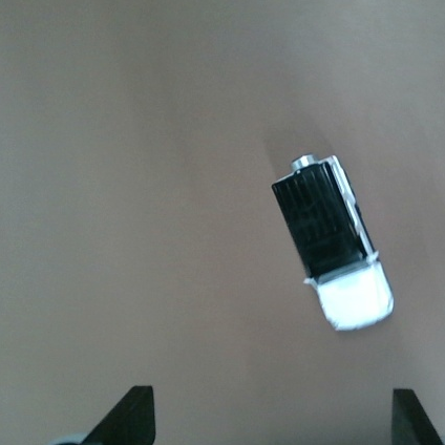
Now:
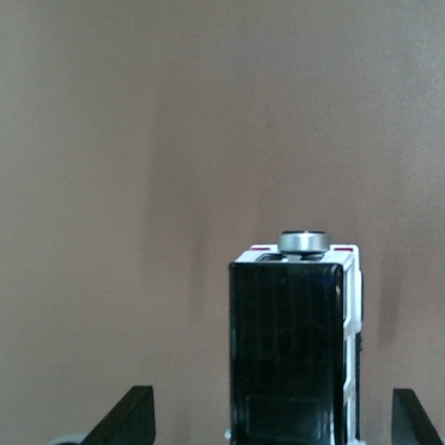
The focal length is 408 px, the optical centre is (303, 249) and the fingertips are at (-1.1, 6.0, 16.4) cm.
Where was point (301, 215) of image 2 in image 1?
[297, 152]
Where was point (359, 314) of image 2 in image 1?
[347, 191]
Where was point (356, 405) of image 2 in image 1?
[367, 237]
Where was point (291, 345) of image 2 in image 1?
[317, 212]
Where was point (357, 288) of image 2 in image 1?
[342, 176]
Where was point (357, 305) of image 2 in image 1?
[346, 185]
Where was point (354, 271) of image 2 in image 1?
[337, 167]
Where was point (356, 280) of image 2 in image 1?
[340, 172]
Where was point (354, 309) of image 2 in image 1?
[345, 186]
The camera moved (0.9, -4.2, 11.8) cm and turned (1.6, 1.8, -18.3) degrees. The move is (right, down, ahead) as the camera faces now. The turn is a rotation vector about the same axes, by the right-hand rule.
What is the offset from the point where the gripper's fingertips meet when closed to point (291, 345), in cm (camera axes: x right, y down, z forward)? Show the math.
Match in image 1: (317, 212)
Lens distortion: small
Corrected for the turn = (317, 212) rotated by (-1.6, -1.8, 18.3) degrees = (313, 228)
Parallax in y = 228 - 345 = -117 px
Pixels from centre = 228 - 249 = -21 px
Depth = (focal length * move down - pixels from centre * move ahead) / parallax = (408 * (-4.2) - (-21) * 11.8) / (-117) = (-1713.6 - (-247.8)) / (-117) = -1465.8 / (-117) = 12.5 cm
Right of the camera = (x - centre x) * depth / focal length = (291 - 303) * 12.5 / 408 = -0.4 cm
Down from the camera = (y - centre y) * depth / focal length = (345 - 249) * 12.5 / 408 = 2.9 cm
Offset = (right, down, depth) - fingertips = (-0.4, 2.9, 12.5) - (-1.1, 6.0, 16.4) = (0.7, -3.1, -3.9) cm
If I closed now, would that point be between the fingertips? no
